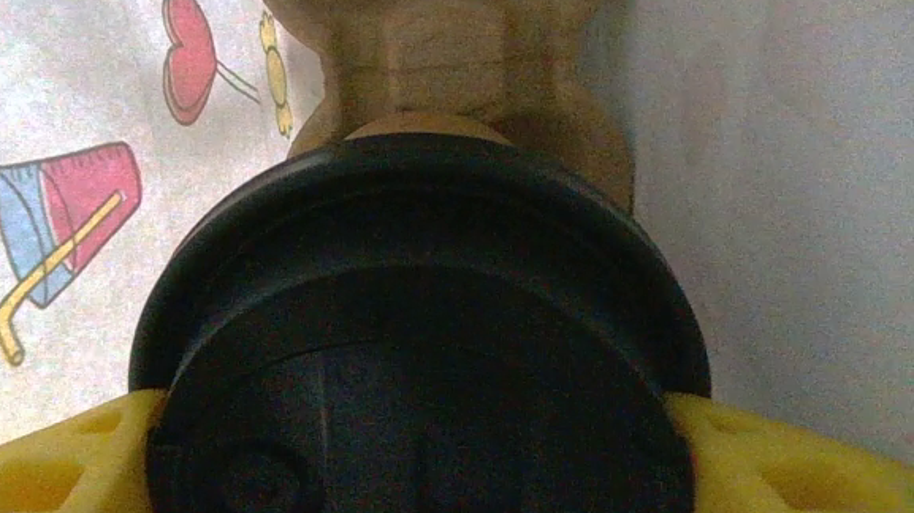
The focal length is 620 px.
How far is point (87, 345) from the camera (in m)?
0.11
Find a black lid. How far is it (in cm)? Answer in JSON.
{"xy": [415, 341], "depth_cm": 7.4}
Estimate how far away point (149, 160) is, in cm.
12.6
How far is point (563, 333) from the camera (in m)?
0.07
